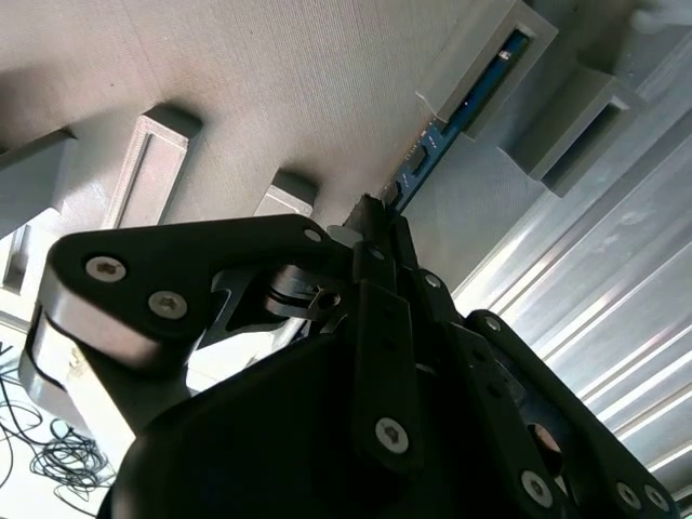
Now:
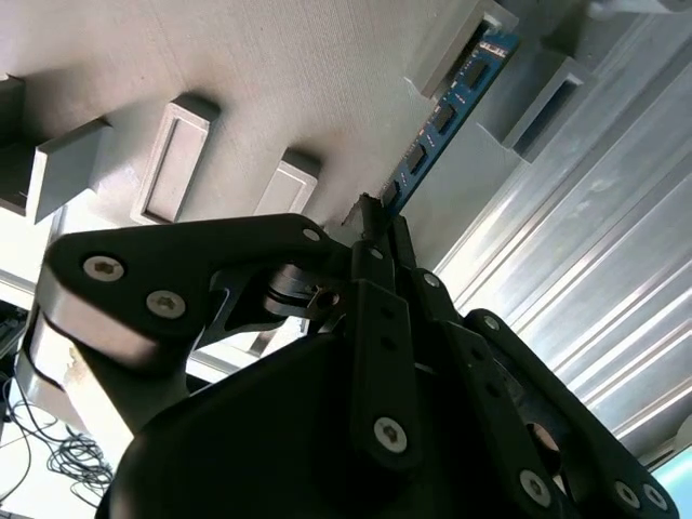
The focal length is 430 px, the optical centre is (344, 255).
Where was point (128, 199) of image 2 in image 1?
[96, 220]
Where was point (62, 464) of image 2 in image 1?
[45, 466]
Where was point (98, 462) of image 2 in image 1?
[83, 465]
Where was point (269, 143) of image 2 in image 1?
[258, 163]
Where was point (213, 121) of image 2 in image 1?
[193, 138]
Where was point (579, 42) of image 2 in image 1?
[619, 58]
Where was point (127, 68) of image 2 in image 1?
[93, 73]
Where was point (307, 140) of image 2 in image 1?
[302, 160]
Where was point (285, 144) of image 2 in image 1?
[277, 164]
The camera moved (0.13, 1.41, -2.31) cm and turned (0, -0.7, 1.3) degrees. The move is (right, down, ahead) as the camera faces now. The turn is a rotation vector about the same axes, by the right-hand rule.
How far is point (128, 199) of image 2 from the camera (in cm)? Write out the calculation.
Match in image 1: (96, 220)
Lens distortion: small
Corrected for the turn = (96, 220) rotated by (0, 0.7, -1.3) degrees = (102, 226)
Disparity in y = 226 − 199 = 27 px
Pixels from centre = 226 − 255 = -29 px
Depth = (focal length × move down − pixels from centre × move ahead) ÷ disparity = (430 × 1.41 − (-29) × (-2.31)) ÷ 27 = (606.3 − 66.99) ÷ 27 = 539.31 ÷ 27 = 20.0 cm
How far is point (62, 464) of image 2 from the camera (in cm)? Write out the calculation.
Match in image 1: (45, 466)
Lens distortion: small
Corrected for the turn = (45, 466) rotated by (0, 0.7, -1.3) degrees = (58, 471)
Disparity in y = 471 − 464 = 7 px, too small to triangulate
Depth by eye ≈ 156.4 cm
